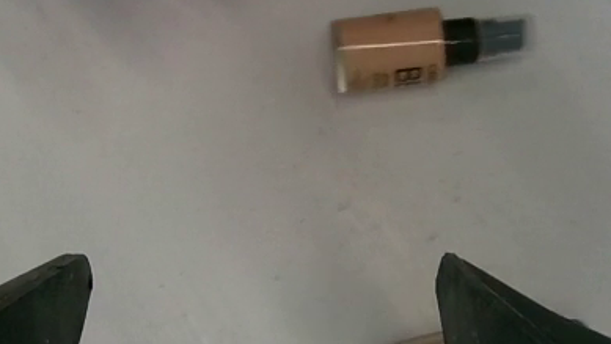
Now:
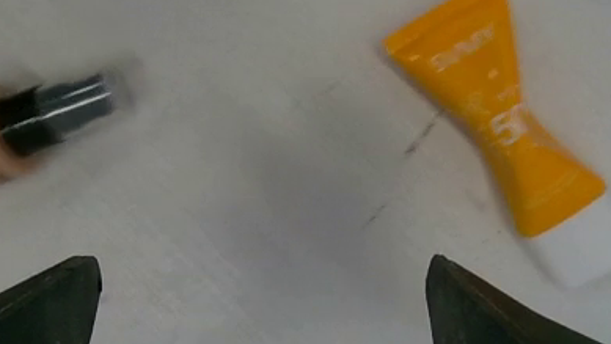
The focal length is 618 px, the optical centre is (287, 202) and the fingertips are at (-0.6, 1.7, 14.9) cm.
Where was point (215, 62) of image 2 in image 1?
[590, 37]
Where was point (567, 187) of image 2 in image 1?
out of view
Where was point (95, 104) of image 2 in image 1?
[509, 40]
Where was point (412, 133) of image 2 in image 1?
out of view
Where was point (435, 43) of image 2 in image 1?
out of view
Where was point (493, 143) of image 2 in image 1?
out of view
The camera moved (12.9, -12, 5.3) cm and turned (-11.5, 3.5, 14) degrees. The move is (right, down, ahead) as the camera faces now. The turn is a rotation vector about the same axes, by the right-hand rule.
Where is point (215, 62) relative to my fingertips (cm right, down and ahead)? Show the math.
Match in image 1: (590, 37)
Lens distortion: small
Without the rotation = (590, 37) rotated by (11.5, -3.5, -14) degrees = (502, -169)
Disparity in x = 502 − 215 = 287 px
Pixels from centre = 502 − 287 = 215 px
Depth = (focal length × move right − pixels from centre × move ahead) ÷ disparity = (618 × 12.9 − 215 × 5.3) ÷ 287 = (7972.2 − 1139.5) ÷ 287 = 6832.7 ÷ 287 = 23.8 cm
Right of the camera = (x − centre x) × depth ÷ focal length = (215 − 287) × 23.8 ÷ 618 = -2.8 cm
Down from the camera = (y − centre y) × depth ÷ focal length = (62 − 202) × 23.8 ÷ 618 = -5.4 cm
From the fingertips = (right, down, depth) − fingertips = (-2.8, -5.4, 23.8) − (-0.6, 1.7, 14.9) = (-2.2, -7.1, 8.9) cm
Between the fingers? no
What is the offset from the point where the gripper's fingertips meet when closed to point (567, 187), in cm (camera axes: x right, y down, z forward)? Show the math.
Match in image 1: out of view, so can't triangulate
Depth by eye ≈ 21.1 cm
Right of the camera = (x − centre x) × depth ÷ focal length = (567 − 287) × 21.1 ÷ 618 = 9.6 cm
Down from the camera = (y − centre y) × depth ÷ focal length = (187 − 202) × 21.1 ÷ 618 = -0.5 cm
From the fingertips = (right, down, depth) − fingertips = (9.6, -0.5, 21.1) − (-0.6, 1.7, 14.9) = (10.2, -2.2, 6.2) cm
Between the fingers? no
